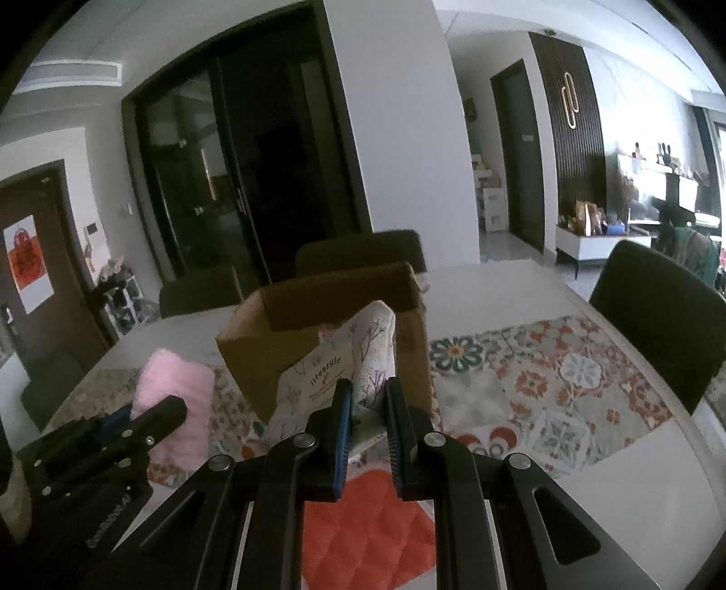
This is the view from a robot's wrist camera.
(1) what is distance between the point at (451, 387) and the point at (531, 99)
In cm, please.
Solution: Approximately 308.6 cm.
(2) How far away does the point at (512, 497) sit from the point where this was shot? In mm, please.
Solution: Approximately 55 mm.
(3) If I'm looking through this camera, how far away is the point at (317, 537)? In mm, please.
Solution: Approximately 208 mm.
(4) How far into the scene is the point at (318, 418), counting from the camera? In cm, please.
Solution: Approximately 9.6 cm.
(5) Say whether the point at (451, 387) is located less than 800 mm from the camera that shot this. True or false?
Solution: True.
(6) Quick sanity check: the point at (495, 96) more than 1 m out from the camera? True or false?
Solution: True.
